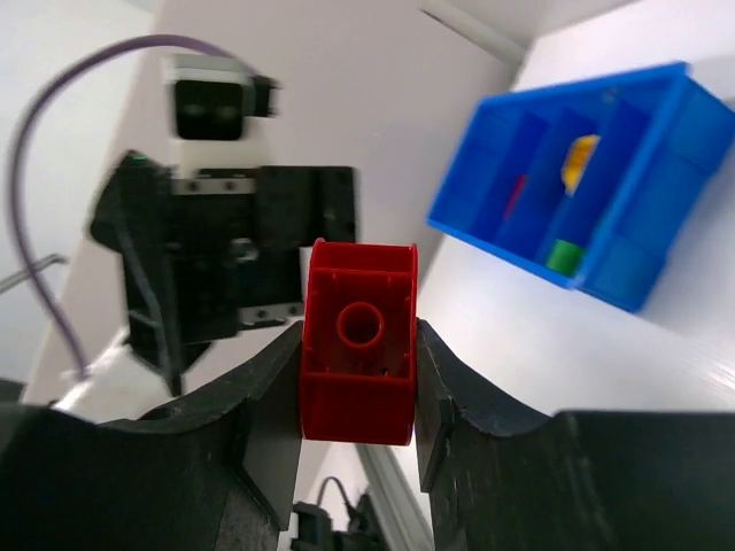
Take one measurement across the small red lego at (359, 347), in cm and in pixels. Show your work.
Physical size ≈ 5.7 cm
Endpoints: (353, 441), (367, 245)
Size in pixels = √((367 − 353)² + (441 − 245)²) = 196 px
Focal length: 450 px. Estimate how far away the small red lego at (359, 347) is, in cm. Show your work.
Depth = focal length × physical size / size in pixels = 450 × 5.7 / 196 = 13.1 cm
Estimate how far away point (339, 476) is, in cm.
82.6
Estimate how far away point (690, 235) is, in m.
0.383
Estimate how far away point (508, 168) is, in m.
0.598
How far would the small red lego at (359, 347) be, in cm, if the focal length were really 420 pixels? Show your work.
Depth = focal length × physical size / size in pixels = 420 × 5.7 / 196 = 12.2 cm
